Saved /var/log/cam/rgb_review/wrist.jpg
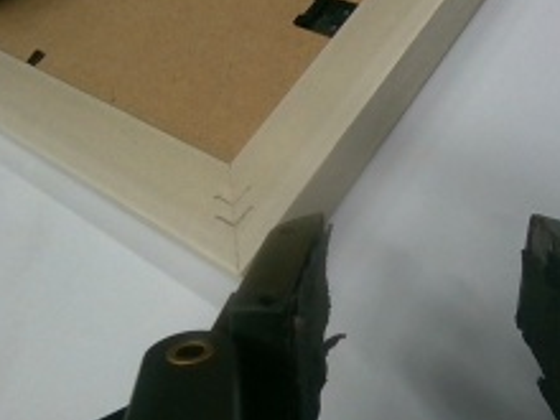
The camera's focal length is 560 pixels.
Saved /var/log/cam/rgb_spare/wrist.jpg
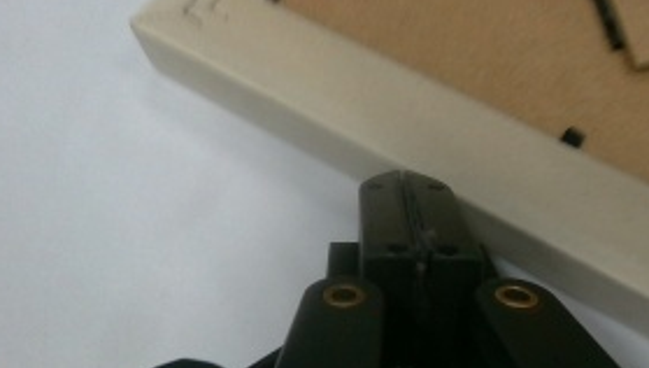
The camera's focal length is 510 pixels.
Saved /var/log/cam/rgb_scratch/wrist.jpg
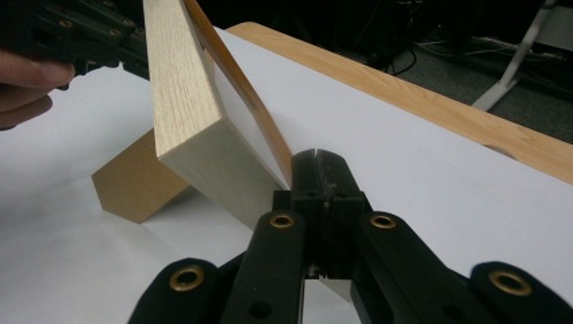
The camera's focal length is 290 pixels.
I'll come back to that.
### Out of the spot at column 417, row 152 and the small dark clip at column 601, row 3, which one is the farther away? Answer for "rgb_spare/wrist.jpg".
small dark clip at column 601, row 3

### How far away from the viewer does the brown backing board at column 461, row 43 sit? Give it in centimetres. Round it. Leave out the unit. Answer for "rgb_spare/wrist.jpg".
14

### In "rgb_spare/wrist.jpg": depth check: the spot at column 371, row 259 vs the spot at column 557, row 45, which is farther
spot at column 557, row 45

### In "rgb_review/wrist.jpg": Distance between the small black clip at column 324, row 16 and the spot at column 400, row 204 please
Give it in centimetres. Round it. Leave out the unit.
7

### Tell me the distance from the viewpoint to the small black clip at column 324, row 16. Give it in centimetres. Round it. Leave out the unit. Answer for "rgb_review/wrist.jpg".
18

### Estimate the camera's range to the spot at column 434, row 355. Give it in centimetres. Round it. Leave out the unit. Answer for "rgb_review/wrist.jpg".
12

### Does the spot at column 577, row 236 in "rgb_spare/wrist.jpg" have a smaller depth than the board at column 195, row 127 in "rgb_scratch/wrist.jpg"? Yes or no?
No

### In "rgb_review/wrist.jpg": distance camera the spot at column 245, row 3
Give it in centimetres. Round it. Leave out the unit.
20

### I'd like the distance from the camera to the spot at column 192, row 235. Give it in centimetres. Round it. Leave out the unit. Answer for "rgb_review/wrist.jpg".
13

